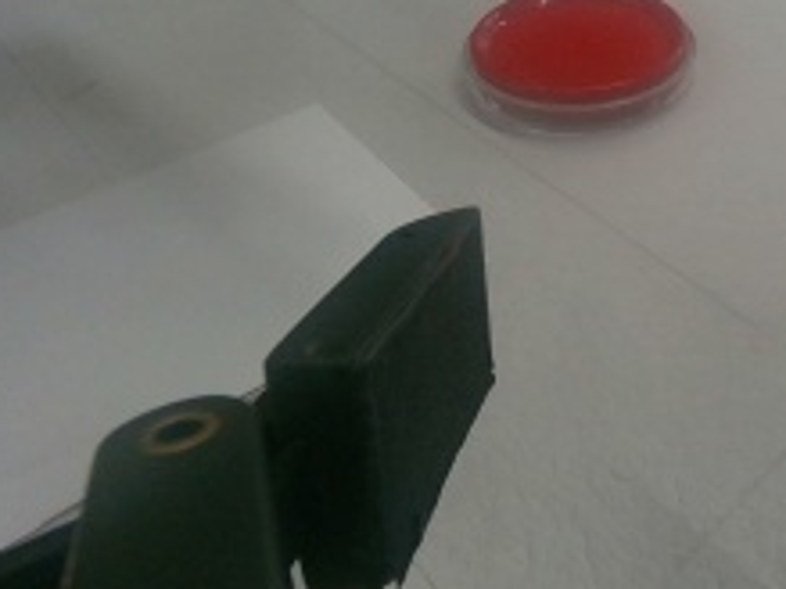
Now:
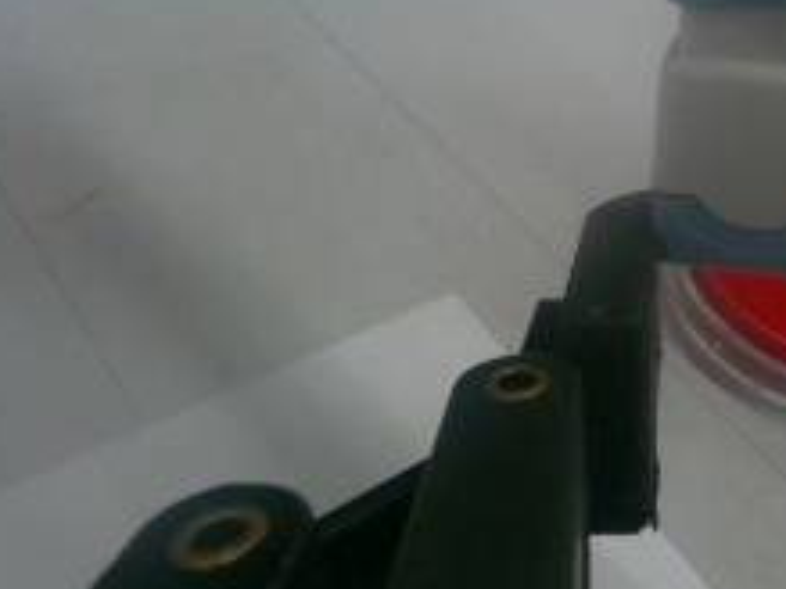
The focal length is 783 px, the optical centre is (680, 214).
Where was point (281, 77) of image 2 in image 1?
[217, 5]
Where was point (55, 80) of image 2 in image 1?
[70, 29]
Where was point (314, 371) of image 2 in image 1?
[216, 150]
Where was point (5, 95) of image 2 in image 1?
[39, 41]
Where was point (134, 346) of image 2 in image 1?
[110, 150]
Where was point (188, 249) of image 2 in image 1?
[146, 102]
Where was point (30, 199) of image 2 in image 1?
[53, 90]
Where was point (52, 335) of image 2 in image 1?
[63, 150]
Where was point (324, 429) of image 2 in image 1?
[219, 175]
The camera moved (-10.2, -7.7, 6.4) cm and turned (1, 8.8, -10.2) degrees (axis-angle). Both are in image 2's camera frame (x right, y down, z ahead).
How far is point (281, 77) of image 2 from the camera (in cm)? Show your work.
Same point in image 1: (217, 5)
Lens distortion: small
Without the rotation = (217, 5) rotated by (-1, -8.8, 10.2) degrees = (91, -100)
Shift in x = 91 − 281 = -190 px
Pixels from centre = 91 − 680 = -589 px
Depth = (focal length × move right − pixels from centre × move ahead) ÷ shift = (783 × (-10.2) − (-589) × 6.4) ÷ (-190) = (-7986.6 − (-3769.6)) ÷ (-190) = -4217 ÷ (-190) = 22.2 cm
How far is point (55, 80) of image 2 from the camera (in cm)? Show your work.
Same point in image 1: (70, 29)
Lens distortion: small
Without the rotation = (70, 29) rotated by (-1, -8.8, 10.2) degrees = (-96, -114)
Shift in y = -114 − 80 = -194 px
Pixels from centre = -114 − 214 = -328 px
Depth = (focal length × move down − pixels from centre × move ahead) ÷ shift = (783 × (-7.7) − (-328) × 6.4) ÷ (-194) = (-6029.1 − (-2099.2)) ÷ (-194) = -3929.9 ÷ (-194) = 20.3 cm
